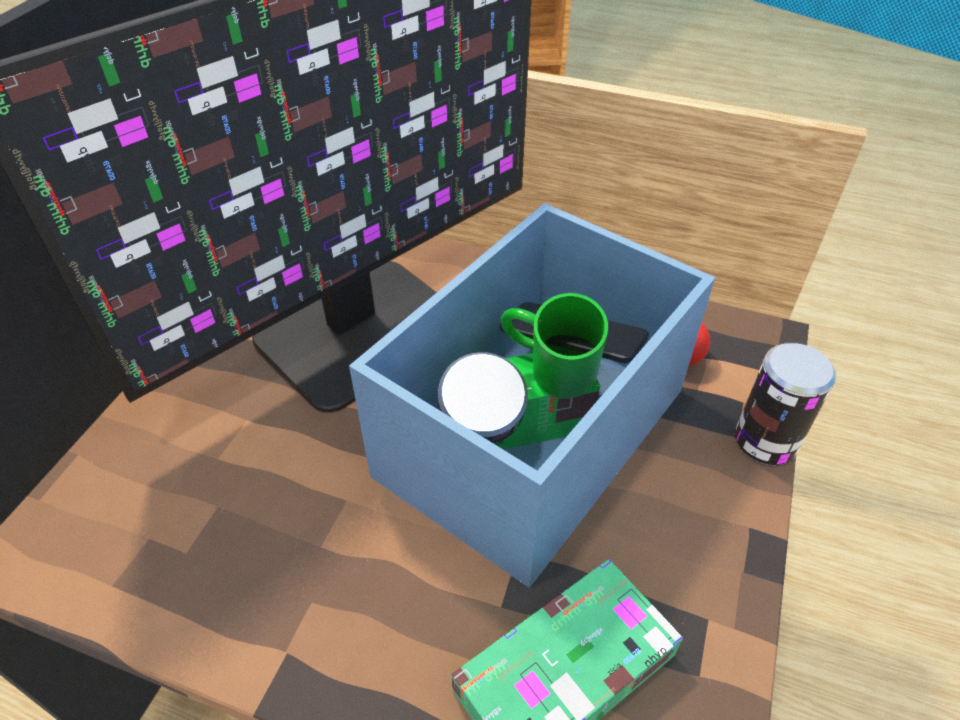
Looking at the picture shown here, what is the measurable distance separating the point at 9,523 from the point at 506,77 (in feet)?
2.267

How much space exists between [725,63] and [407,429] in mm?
2550

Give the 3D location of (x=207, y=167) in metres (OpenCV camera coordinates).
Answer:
(-0.234, -0.165, 0.643)

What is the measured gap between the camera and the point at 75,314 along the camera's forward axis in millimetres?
848

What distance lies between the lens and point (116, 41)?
0.539 metres

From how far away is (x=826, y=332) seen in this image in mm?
1785

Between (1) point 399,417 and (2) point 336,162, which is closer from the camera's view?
(1) point 399,417

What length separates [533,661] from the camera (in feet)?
1.985

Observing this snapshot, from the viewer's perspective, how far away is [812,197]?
1.025m

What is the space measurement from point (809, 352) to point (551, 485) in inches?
12.34

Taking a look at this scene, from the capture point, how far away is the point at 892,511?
145.3 cm

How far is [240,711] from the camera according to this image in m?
0.617

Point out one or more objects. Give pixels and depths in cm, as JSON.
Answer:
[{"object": "box", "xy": [570, 655], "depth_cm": 60.8}, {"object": "can", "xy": [484, 395], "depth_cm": 70.0}]

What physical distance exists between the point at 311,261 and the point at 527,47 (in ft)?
1.110

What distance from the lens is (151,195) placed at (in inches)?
24.50

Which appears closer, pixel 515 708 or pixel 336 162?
pixel 515 708

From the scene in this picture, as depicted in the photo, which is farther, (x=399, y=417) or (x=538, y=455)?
(x=538, y=455)

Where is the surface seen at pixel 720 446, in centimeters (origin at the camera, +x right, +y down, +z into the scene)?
(25.6, 9.2, 79.9)
